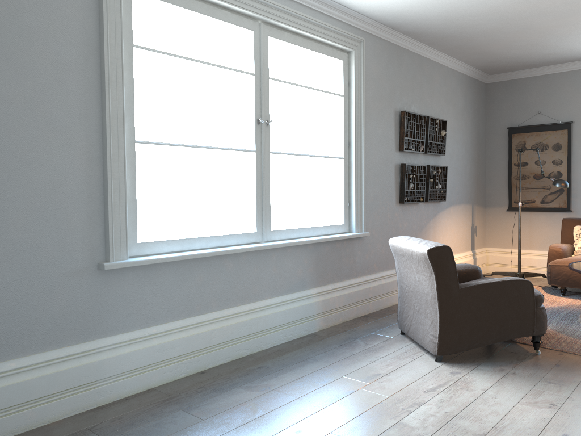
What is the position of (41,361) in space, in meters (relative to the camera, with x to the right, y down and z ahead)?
(-1.24, 0.73, 2.51)

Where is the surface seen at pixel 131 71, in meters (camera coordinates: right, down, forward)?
(-0.93, -0.83, 2.93)

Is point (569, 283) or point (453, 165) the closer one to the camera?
point (569, 283)

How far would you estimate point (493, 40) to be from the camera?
5304 mm

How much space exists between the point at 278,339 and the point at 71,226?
1.81m

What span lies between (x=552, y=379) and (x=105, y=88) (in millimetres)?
3108

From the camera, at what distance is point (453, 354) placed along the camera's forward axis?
3541 millimetres

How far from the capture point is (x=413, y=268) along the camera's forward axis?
366cm

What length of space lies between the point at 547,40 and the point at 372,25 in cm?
205

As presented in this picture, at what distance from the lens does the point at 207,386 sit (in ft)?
9.85

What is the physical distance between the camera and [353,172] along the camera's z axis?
15.1ft

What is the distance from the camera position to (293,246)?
13.1 ft

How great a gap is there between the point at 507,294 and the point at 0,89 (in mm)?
3209

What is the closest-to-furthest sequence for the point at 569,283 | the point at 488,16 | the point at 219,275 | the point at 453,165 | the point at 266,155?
1. the point at 219,275
2. the point at 266,155
3. the point at 488,16
4. the point at 569,283
5. the point at 453,165

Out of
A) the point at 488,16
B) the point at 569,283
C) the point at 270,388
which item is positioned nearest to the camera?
the point at 270,388

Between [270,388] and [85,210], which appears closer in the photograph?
[85,210]

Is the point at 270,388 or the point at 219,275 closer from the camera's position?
the point at 270,388

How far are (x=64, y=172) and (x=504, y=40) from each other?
4.66 meters

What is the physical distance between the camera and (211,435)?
239cm

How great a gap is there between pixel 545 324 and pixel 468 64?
3908 mm

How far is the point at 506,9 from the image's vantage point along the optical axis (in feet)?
14.5

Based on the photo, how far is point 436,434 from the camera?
237 centimetres

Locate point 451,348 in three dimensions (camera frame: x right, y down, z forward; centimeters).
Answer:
(107, 89, 335)
